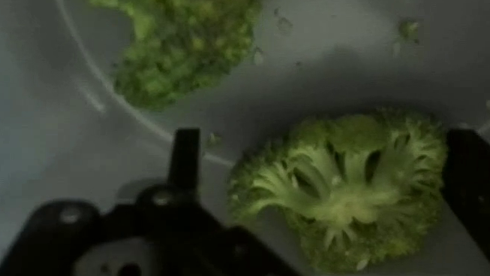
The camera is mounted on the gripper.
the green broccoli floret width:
6.6 cm.
